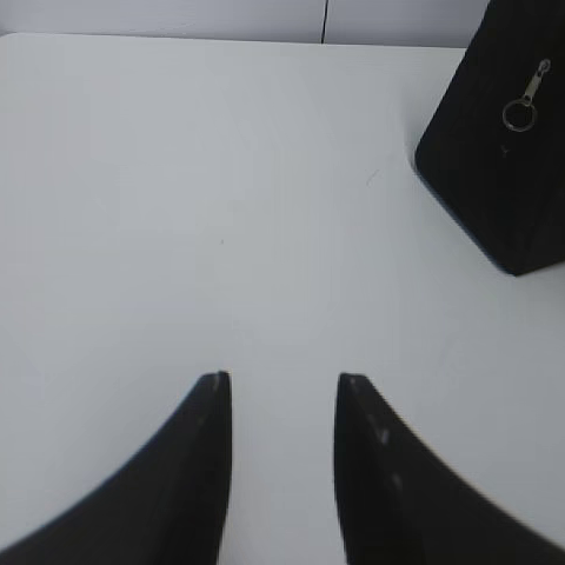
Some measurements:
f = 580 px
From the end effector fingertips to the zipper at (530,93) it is 15.2 inches.
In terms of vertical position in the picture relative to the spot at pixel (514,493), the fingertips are further up.
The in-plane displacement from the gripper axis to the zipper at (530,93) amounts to 7.1 inches to the right and 1.5 inches up.
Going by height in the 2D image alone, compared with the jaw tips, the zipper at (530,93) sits higher.
